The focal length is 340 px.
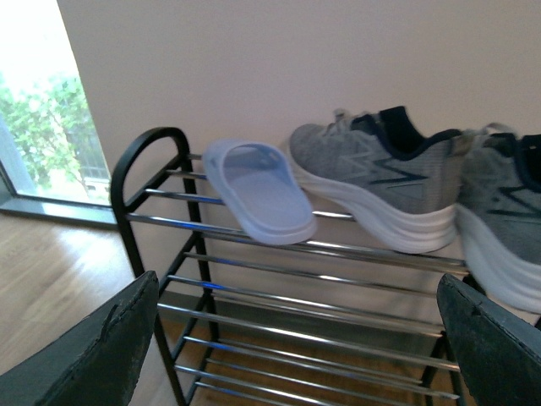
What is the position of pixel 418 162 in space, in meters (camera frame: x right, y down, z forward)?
(0.136, -0.041, 0.308)

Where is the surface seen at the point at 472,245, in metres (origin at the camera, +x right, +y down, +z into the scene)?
(0.195, 0.037, 0.322)

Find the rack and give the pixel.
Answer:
(139, 161)

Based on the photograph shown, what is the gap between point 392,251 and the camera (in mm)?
352

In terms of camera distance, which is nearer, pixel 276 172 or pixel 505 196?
pixel 505 196

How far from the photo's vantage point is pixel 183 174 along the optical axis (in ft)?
1.691

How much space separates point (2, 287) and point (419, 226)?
1.249 meters

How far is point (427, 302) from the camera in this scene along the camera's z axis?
666 mm

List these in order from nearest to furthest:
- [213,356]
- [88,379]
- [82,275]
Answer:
[88,379] → [213,356] → [82,275]

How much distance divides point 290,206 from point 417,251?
0.447ft

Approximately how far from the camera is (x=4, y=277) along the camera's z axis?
1078 mm

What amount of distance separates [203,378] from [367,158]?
0.680 meters

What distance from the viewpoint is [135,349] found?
0.278 feet

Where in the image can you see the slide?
(258, 190)

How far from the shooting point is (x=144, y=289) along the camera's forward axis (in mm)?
88

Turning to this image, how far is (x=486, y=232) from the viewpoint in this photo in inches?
12.05

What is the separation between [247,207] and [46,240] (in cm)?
119.4

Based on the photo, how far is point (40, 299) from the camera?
100.1cm

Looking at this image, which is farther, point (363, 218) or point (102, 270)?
point (102, 270)
